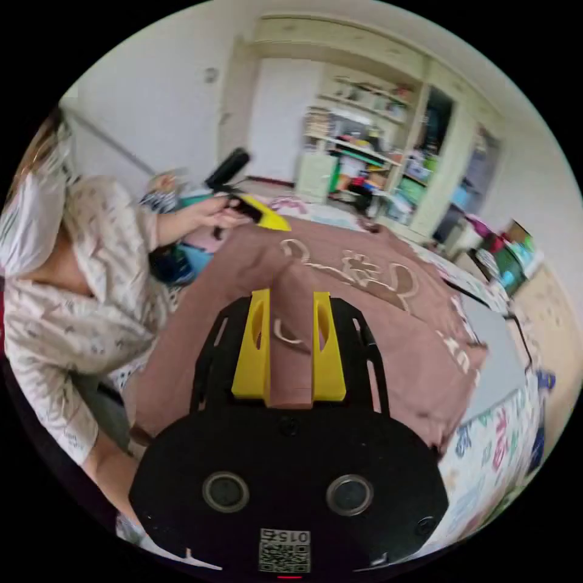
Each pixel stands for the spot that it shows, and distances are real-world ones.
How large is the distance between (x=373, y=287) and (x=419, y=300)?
0.199 m

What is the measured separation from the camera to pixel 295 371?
0.297 metres

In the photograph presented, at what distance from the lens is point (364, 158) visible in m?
2.209

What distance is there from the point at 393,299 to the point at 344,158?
331.5 cm

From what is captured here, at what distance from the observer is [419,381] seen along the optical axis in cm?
30.9

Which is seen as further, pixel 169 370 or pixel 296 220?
pixel 296 220

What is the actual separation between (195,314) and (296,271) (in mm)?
282

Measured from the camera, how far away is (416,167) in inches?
78.54

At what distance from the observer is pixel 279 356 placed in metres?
0.312

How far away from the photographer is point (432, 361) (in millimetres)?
350

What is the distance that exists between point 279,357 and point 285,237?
42.6 centimetres

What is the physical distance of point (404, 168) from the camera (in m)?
2.084

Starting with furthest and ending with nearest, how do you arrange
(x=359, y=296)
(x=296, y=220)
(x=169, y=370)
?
(x=296, y=220)
(x=359, y=296)
(x=169, y=370)

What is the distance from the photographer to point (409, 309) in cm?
47.4

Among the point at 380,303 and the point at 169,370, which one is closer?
the point at 169,370

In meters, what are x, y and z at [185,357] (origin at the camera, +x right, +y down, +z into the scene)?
(-0.196, 0.111, 0.270)

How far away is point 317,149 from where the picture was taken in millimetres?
2289

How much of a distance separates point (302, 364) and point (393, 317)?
0.974 feet

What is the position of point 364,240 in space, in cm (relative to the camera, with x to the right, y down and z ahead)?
(32.9, -26.0, 72.6)

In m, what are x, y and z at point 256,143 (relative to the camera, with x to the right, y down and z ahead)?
(-0.780, -3.345, 2.836)

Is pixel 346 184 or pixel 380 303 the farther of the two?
pixel 346 184

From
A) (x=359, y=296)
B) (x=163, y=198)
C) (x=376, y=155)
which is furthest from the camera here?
(x=376, y=155)

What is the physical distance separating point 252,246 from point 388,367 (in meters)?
0.497
